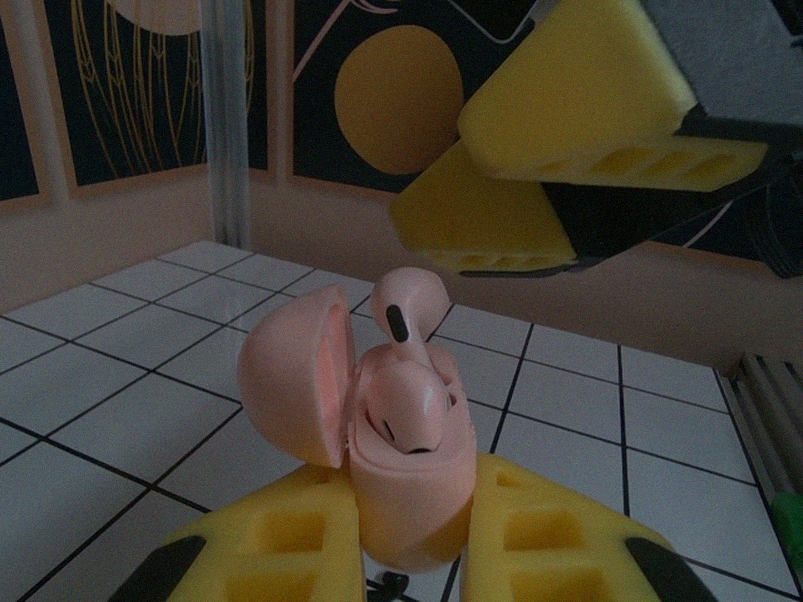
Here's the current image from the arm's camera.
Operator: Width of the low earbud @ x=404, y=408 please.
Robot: The low earbud @ x=404, y=408 measures 1.3 cm across.
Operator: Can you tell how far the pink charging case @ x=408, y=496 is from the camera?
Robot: Along the camera's viewing axis, the pink charging case @ x=408, y=496 is 7.0 cm out.
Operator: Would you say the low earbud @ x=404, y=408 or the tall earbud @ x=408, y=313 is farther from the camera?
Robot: Looking at the low earbud @ x=404, y=408 and the tall earbud @ x=408, y=313, the one further back is the tall earbud.
